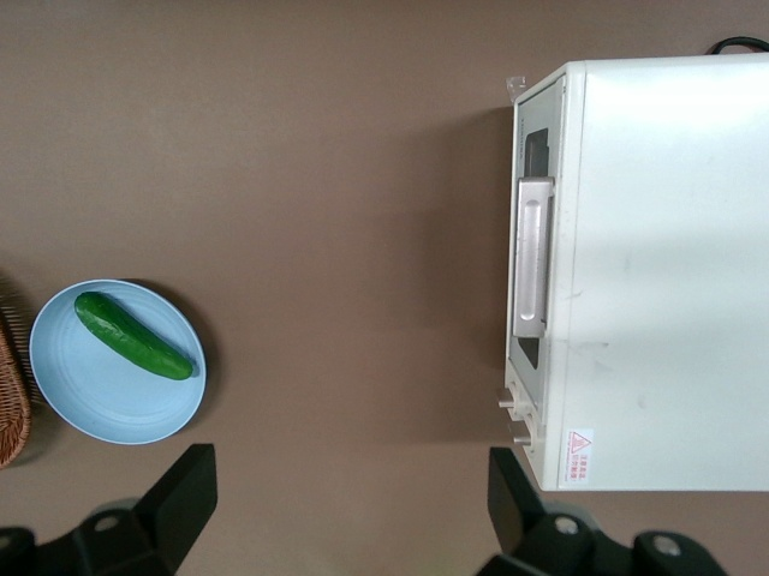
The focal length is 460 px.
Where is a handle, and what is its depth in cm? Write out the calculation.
Pixel: (535, 191)
Opposite edges: (526, 336), (536, 177)
Size in pixels = sqrt((536 - 526)^2 + (336 - 177)^2) = 159 px
True size ≈ 13.2 cm
Depth = focal length * true size / size in pixels = 460 * 13.2 / 159 = 38.2 cm
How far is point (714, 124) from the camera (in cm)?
33.3
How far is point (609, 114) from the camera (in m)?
0.334
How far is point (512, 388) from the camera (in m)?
0.527
